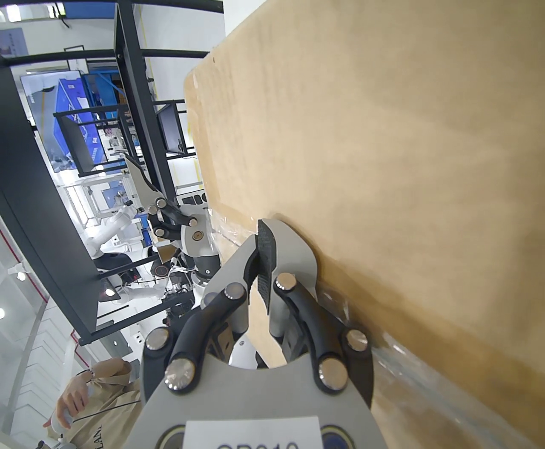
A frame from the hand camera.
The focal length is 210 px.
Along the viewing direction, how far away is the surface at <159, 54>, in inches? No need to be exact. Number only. 23
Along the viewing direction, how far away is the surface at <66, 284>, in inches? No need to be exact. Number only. 20
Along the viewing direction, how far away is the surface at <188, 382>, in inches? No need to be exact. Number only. 2
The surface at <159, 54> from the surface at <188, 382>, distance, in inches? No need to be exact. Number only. 33
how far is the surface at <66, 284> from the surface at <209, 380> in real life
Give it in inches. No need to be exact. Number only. 27
